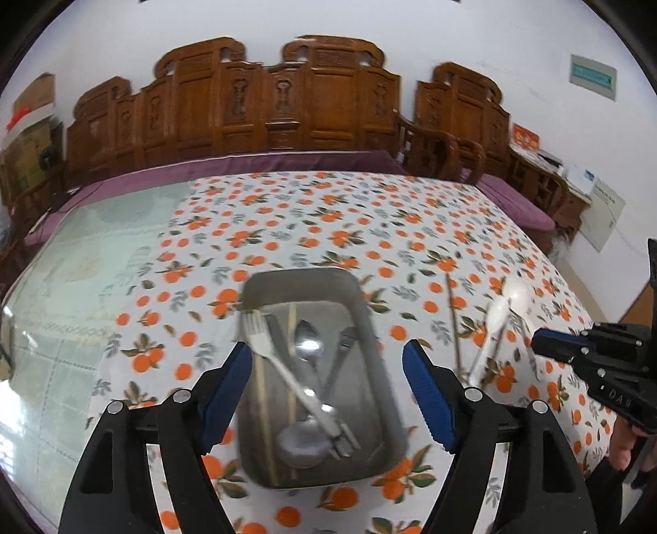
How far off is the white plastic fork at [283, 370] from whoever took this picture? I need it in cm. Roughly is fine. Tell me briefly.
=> The camera is separated from the white plastic fork at [283, 370] by 23 cm.
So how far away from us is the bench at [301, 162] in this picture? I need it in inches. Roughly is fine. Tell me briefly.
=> The estimated depth of the bench at [301, 162] from the camera is 38 in.
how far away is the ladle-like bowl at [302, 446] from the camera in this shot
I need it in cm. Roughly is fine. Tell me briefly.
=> From the viewpoint of this photo, the ladle-like bowl at [302, 446] is 17 cm away.
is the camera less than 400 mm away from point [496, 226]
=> No.
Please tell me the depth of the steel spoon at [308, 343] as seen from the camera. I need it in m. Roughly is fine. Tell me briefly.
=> In camera coordinates, the steel spoon at [308, 343] has a depth of 0.25 m.
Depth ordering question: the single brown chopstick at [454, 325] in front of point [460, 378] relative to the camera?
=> No.
